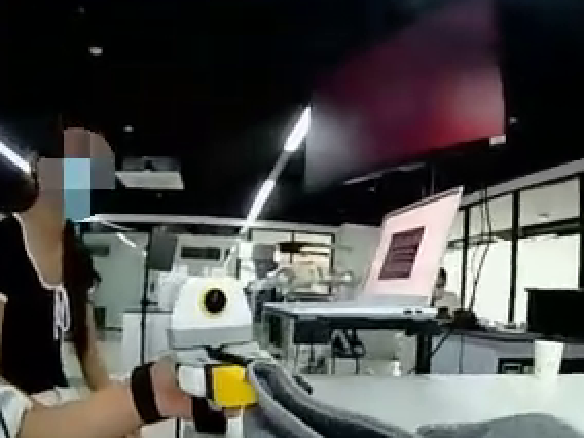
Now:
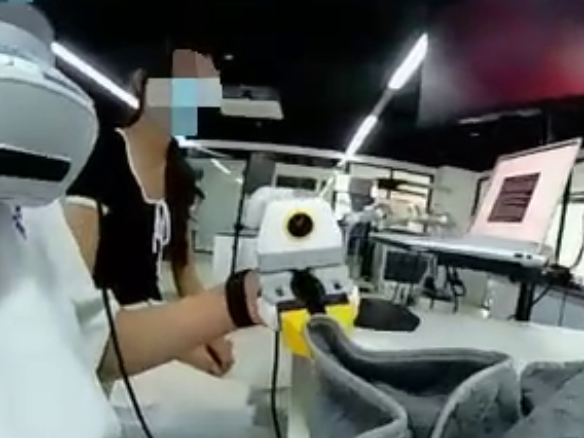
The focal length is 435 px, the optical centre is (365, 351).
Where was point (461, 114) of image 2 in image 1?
[348, 174]
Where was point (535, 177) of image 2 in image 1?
[420, 231]
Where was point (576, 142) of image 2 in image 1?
[457, 191]
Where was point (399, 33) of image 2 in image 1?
[292, 96]
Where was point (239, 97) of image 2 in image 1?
[141, 169]
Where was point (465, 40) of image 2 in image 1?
[351, 99]
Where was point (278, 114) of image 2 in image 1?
[179, 184]
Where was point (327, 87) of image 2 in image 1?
[225, 154]
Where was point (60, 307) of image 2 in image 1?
out of view
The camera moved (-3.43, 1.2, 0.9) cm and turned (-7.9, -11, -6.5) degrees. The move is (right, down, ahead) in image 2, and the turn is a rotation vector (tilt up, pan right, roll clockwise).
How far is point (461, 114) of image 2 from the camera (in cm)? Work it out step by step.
Same point in image 1: (348, 174)
Lens distortion: too large to triangulate
Depth ≈ 86.5 cm
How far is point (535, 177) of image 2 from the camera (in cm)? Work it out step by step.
Same point in image 1: (420, 231)
Lens distortion: too large to triangulate
Depth ≈ 78.4 cm
